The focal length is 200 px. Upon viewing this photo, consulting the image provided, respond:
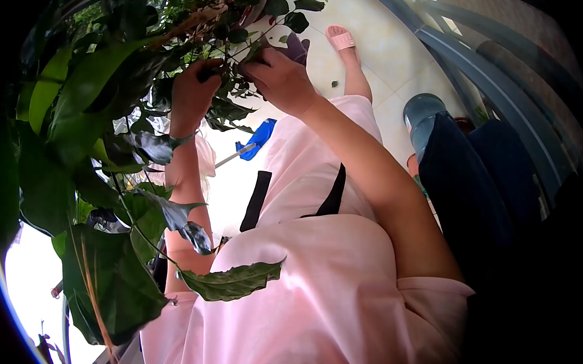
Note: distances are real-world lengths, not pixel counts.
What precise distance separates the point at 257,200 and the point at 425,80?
0.98m

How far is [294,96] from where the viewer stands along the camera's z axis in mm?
267

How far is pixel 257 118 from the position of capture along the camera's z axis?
3.746 ft

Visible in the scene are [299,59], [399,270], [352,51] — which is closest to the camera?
[399,270]

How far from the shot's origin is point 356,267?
155 mm

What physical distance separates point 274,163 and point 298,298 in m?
0.40

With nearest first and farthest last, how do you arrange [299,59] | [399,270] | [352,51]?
1. [399,270]
2. [299,59]
3. [352,51]

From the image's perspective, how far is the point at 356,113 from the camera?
486mm

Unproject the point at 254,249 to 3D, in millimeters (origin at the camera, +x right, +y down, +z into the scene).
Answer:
(-40, 72, 203)

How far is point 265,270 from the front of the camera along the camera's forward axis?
0.574ft

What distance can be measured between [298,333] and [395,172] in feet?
0.72

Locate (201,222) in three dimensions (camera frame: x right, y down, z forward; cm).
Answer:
(-14.1, 6.3, 28.7)

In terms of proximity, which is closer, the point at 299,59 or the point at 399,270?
the point at 399,270

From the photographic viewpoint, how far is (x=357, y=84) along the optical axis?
1.975 feet

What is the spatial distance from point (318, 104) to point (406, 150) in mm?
976

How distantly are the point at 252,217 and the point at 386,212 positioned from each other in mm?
249

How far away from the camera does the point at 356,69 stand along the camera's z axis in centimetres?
62.4

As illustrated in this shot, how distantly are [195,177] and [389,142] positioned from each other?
1.07m

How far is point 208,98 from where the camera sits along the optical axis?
24.3cm

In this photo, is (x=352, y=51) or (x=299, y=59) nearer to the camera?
(x=299, y=59)

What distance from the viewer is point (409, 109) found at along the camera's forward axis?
2.780ft

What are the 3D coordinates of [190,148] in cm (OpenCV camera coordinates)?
(-14.1, -4.8, 25.3)
